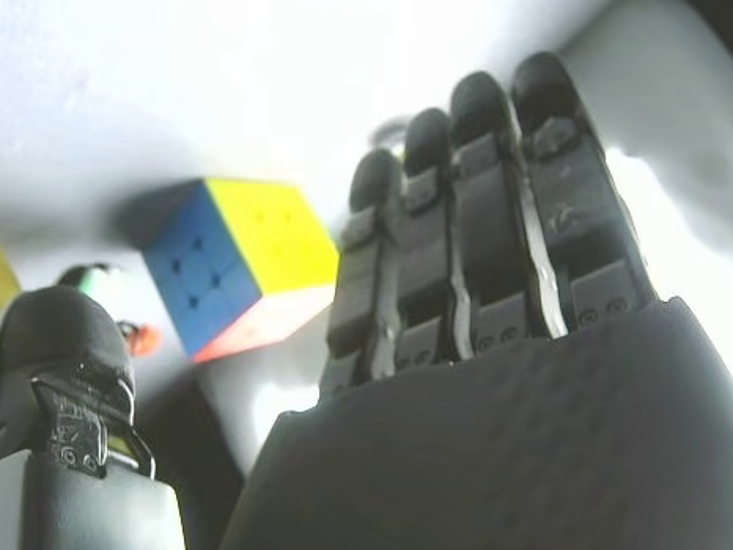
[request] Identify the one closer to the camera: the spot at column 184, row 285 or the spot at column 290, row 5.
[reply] spot at column 290, row 5
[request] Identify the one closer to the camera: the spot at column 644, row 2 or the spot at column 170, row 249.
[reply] spot at column 170, row 249
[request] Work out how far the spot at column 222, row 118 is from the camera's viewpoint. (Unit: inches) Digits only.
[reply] 11.8
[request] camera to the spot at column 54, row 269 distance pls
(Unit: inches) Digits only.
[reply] 13.6
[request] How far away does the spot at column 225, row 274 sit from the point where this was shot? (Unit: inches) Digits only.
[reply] 12.9
